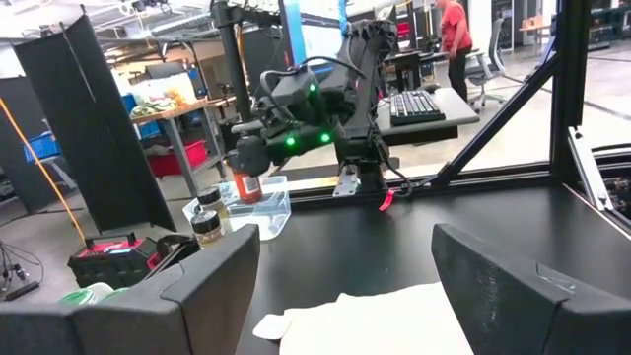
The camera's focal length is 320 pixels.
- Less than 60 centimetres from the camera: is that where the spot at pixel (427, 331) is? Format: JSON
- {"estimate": true}
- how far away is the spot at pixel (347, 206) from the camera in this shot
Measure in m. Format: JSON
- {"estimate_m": 0.685}
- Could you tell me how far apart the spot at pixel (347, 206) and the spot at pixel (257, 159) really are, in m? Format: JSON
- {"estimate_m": 0.255}
